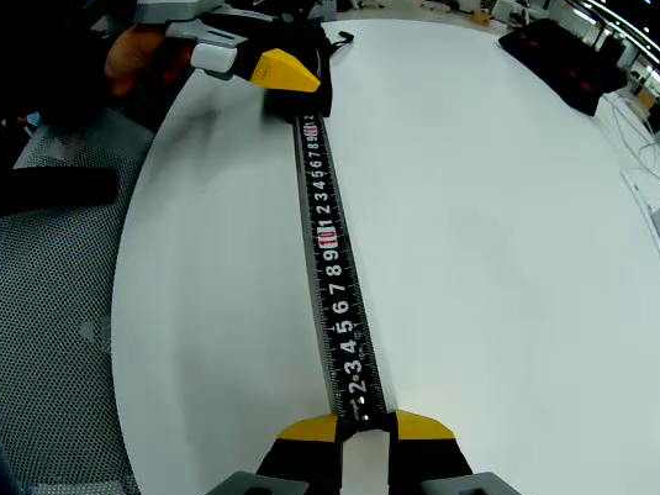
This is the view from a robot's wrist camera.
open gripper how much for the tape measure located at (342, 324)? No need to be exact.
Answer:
2 centimetres
